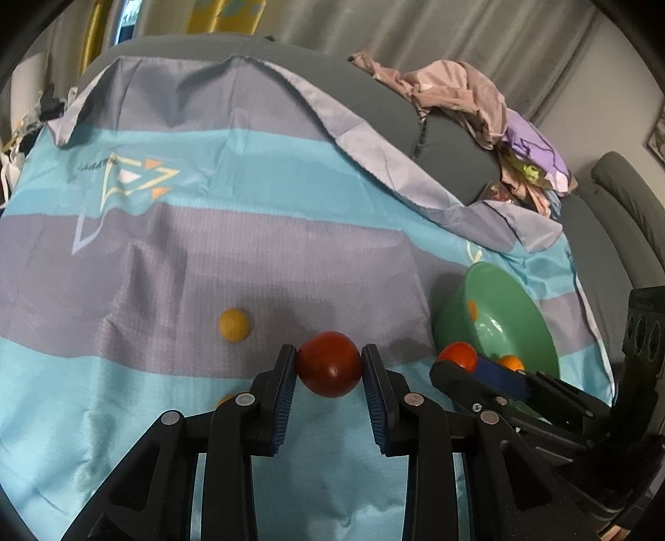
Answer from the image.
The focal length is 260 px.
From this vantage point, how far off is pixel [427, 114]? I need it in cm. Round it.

45

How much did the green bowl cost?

I can't tell the bowl's price from a photo.

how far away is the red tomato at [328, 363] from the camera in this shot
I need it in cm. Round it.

11

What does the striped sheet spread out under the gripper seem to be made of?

It seems to be made of woven fabric.

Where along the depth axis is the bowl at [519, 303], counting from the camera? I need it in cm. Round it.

30

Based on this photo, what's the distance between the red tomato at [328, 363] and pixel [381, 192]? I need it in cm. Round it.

39

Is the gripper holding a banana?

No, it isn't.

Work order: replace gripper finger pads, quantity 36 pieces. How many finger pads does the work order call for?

The work order calls for 36 pieces.

